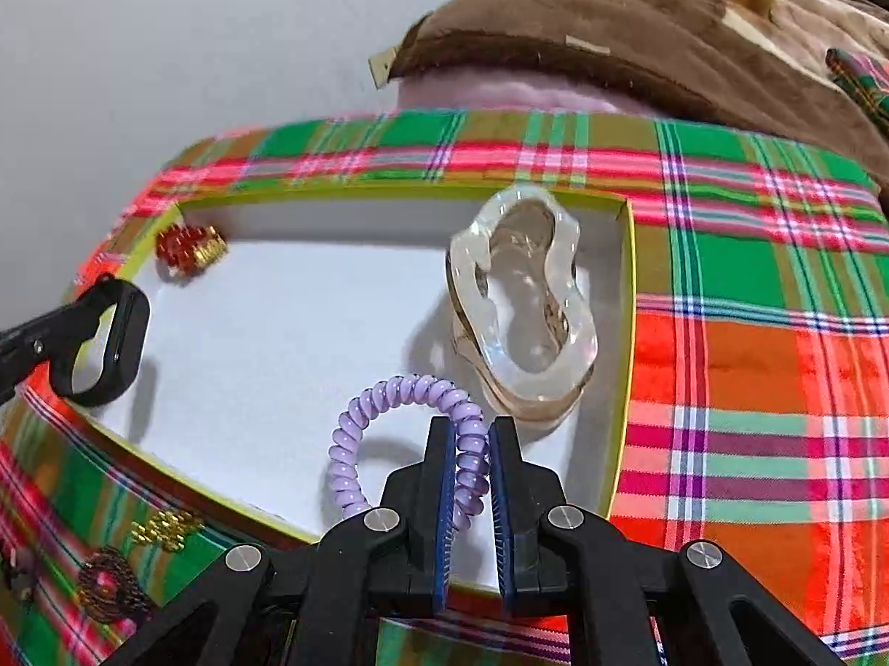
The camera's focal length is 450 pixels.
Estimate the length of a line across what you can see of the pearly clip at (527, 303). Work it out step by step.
Physical span ~ 4.2 cm
Edge pixels: (454, 315), (583, 294)
Apparent span = sqrt((583 - 454)**2 + (315 - 294)**2) = 131 px
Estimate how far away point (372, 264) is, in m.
0.215
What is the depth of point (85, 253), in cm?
63.8
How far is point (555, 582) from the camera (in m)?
0.064
